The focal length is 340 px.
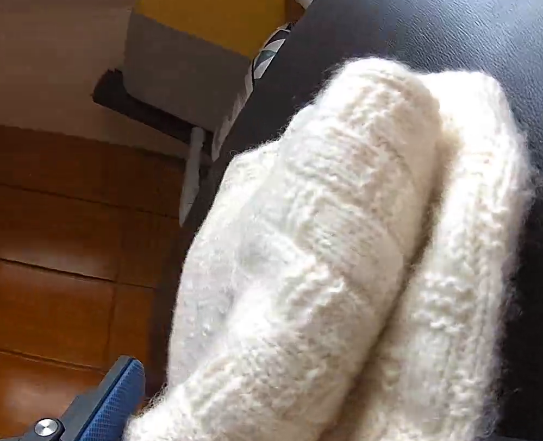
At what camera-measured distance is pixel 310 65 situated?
0.31 metres

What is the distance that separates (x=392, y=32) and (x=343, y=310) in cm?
20.5

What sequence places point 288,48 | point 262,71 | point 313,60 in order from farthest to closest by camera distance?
point 262,71 > point 288,48 > point 313,60

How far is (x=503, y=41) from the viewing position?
0.11 meters

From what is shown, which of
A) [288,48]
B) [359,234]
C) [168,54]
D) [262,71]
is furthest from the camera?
[168,54]

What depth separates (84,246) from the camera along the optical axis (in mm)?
1348

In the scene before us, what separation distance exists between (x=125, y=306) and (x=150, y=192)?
0.62m

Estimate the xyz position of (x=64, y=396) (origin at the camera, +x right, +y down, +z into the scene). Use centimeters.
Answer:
(-79.7, 65.1, 98.2)

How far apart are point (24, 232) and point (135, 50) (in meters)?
0.92

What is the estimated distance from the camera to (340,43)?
26.3 cm

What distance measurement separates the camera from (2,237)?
1150 millimetres

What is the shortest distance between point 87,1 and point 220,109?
75.5cm

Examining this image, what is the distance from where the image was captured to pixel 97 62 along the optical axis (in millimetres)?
1256

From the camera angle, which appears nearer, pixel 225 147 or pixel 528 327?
pixel 528 327

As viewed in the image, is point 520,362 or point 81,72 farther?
point 81,72

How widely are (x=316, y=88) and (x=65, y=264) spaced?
4.521 feet

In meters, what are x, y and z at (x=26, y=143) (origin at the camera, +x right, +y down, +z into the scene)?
(-1.296, -0.465, 1.424)

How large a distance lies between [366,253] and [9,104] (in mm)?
1956

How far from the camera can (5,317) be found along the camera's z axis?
100.3cm

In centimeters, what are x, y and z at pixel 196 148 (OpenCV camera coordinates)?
(-28.3, -27.9, 124.7)

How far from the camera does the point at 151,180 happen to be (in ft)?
5.61

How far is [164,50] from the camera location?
40.51 inches

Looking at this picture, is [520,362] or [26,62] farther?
[26,62]
